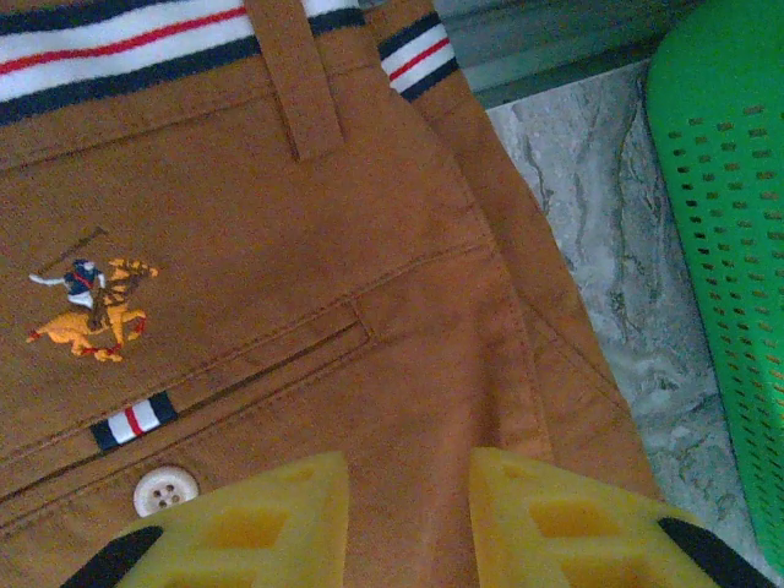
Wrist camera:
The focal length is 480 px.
1. Give me the in-plane correction for aiming the gripper at the trousers at x=306, y=245. [centimeters]
3.0 to the left, 2.1 up
2. Work out how far left or right the green perforated basket at x=723, y=245 is from the claw. [centimeters]
12.8 to the right
3. To point the jaws dead-on at the marbled table cover at x=613, y=245, how much should they move horizontally and vertically in the end effector's frame? [centimeters]
9.2 to the right, 0.0 up
4. How big is the gap between the gripper tips and the striped waistband at x=123, y=55? [centimeters] Leave out the unit.
13.1
